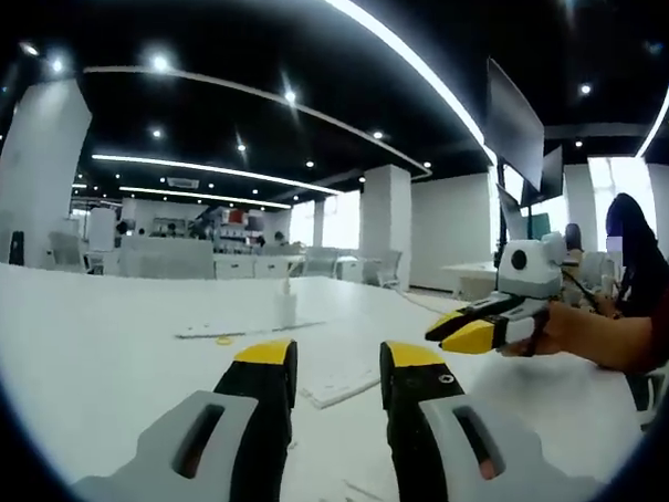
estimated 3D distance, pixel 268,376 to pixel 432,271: 552.3cm
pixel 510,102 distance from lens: 57.3cm
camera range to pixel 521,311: 17.5cm
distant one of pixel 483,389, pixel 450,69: pixel 450,69
